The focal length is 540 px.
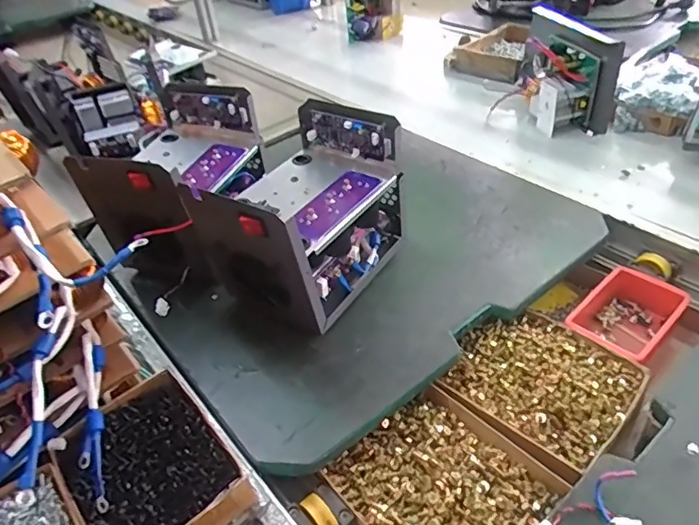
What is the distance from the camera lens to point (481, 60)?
4.026 ft

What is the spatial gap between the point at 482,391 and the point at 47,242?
467 millimetres

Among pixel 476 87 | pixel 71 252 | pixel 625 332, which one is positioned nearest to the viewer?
pixel 71 252

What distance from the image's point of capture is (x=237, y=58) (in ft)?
4.38

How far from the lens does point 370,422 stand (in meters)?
0.56

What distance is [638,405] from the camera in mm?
582

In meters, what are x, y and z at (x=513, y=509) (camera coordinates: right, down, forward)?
(0.154, 0.232, 0.505)

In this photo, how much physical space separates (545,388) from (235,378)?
34.8 cm

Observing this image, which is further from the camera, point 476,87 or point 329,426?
point 476,87

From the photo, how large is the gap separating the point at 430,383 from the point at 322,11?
160.5 cm

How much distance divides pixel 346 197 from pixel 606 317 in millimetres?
388

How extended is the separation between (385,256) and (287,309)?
0.16m

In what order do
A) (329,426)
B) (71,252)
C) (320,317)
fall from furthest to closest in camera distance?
(320,317) → (329,426) → (71,252)

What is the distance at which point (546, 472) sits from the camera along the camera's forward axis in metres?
0.53

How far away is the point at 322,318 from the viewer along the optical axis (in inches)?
24.34

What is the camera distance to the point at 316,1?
182.0 cm

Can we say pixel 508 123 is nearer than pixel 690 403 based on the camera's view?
No

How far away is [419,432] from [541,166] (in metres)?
0.54

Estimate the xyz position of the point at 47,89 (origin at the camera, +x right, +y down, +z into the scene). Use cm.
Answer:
(-55.6, -31.9, 99.2)

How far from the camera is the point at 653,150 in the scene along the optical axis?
37.20 inches

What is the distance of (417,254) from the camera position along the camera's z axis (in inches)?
28.72

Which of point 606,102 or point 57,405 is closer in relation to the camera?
point 57,405

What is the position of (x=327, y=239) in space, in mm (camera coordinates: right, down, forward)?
(-24, -25, 586)
